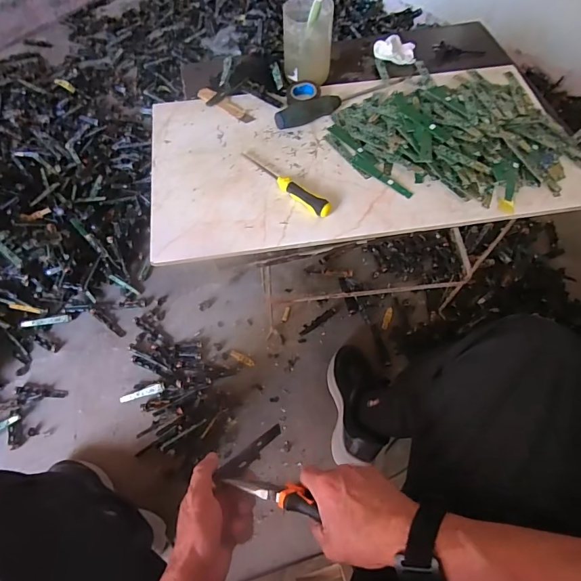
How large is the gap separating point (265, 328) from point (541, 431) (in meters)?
0.612

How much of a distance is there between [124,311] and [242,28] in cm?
102.0

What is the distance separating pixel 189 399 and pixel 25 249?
0.491 m

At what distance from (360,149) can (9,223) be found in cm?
76.4

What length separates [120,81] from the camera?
121.2 centimetres

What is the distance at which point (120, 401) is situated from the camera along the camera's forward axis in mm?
805

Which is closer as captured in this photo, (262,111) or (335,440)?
(262,111)

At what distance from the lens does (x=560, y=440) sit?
0.338 metres

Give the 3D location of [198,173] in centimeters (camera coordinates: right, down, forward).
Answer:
(-12.5, -15.9, 52.8)

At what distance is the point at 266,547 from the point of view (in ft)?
2.228

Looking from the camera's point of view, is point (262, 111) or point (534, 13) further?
point (534, 13)

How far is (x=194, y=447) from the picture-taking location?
0.756m

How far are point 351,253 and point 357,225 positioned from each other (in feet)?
1.586

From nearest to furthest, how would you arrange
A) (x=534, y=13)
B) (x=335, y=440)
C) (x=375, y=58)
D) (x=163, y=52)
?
1. (x=375, y=58)
2. (x=335, y=440)
3. (x=534, y=13)
4. (x=163, y=52)

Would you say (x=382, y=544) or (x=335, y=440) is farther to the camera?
(x=335, y=440)

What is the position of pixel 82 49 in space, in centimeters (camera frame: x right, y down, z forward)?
(-68.1, -78.7, 127.0)

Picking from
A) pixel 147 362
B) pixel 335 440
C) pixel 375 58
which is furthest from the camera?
pixel 147 362

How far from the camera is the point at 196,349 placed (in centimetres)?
86.3

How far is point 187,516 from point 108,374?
1.855 feet

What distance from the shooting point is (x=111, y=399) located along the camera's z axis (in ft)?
2.657

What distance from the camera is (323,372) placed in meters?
0.837

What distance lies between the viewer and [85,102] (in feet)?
3.810

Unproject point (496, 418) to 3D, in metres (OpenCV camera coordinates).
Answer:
(0.194, 0.121, 0.367)
